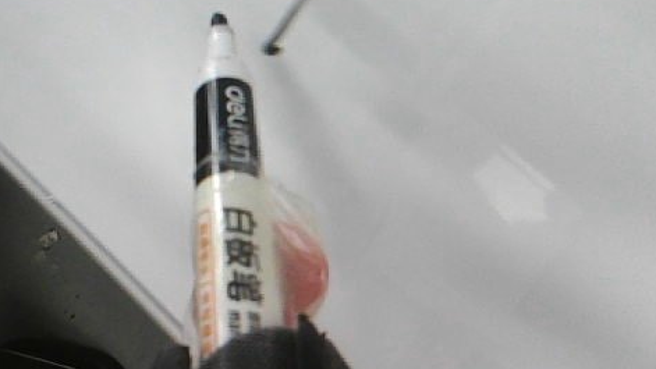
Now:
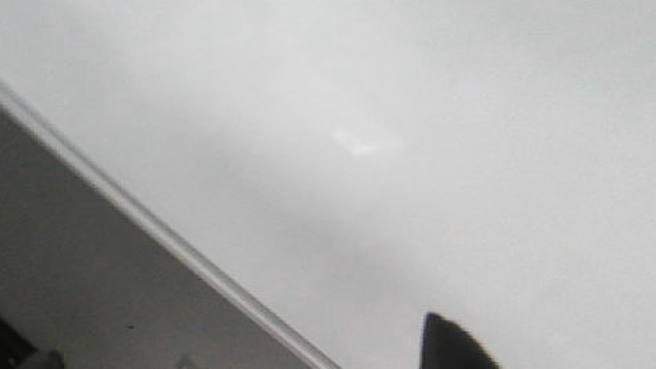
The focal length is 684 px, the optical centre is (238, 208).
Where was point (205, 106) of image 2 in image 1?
hidden
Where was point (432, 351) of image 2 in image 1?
on the gripper
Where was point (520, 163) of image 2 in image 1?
out of view
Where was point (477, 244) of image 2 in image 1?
out of view
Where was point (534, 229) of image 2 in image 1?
out of view
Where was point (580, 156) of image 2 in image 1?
out of view
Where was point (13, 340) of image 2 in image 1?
out of view
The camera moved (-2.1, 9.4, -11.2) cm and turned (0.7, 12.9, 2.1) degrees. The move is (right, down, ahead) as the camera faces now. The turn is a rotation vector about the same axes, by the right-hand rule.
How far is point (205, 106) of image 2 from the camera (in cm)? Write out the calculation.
Match in image 1: hidden, so can't triangulate
Estimated depth ≈ 39.3 cm
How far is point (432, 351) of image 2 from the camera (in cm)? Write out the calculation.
Match in image 1: it moves with the camera, so can't triangulate
Estimated depth ≈ 10.9 cm
